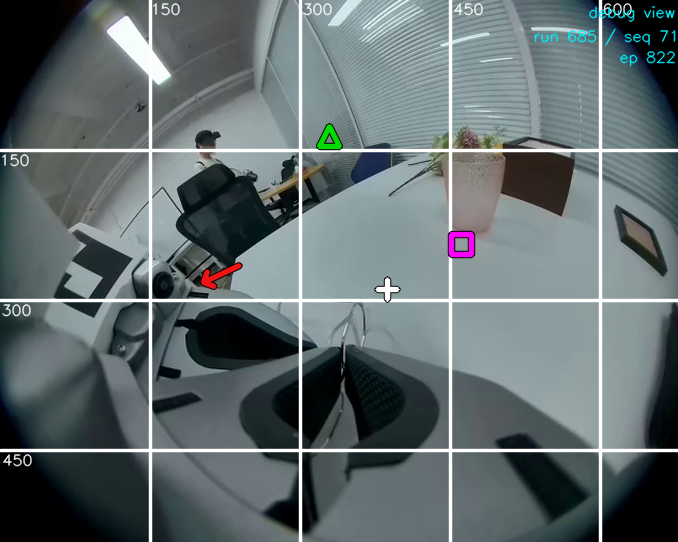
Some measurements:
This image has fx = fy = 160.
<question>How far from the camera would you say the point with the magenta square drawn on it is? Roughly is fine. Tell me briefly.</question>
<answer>Somewhere near 18 cm.</answer>
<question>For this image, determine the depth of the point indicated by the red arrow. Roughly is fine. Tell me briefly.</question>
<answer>Estimated at 244 cm.</answer>
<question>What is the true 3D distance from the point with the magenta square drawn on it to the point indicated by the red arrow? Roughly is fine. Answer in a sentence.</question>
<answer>The distance is about 358 cm.</answer>
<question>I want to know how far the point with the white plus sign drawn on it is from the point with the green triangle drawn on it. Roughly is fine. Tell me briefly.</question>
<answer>Straight line: 165 cm.</answer>
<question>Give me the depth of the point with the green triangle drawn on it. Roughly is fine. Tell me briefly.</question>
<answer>123 cm, roughly.</answer>
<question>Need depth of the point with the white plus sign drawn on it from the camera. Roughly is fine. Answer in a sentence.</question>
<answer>I'd say 18 cm.</answer>
